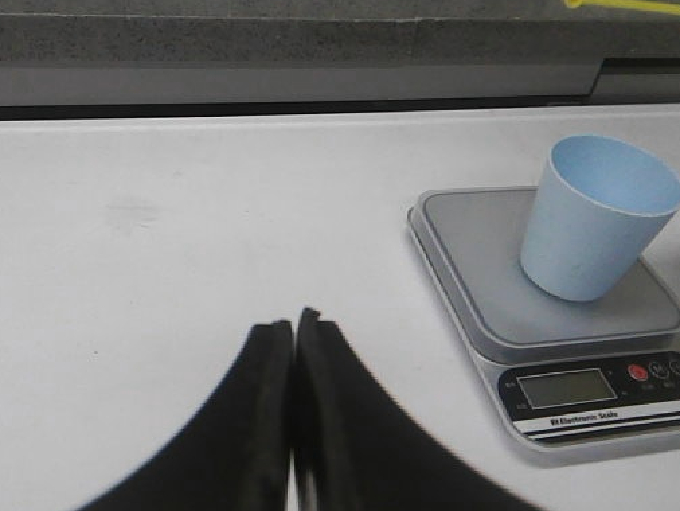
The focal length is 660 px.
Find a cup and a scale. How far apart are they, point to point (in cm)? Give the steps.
Cup: at (582, 240), depth ~ 37.5 cm
Scale: at (601, 378), depth ~ 39.2 cm
Gap across the image ~ 8.4 cm
Depth gap = 39.2 - 37.5 = 1.7 cm
Total distance = sqrt(gap across the image**2 + depth gap**2) = sqrt(8.4**2 + 1.7**2) = 8.6 cm
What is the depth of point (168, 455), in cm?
7.1
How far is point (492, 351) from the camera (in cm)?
39.1
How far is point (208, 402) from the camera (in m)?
0.084
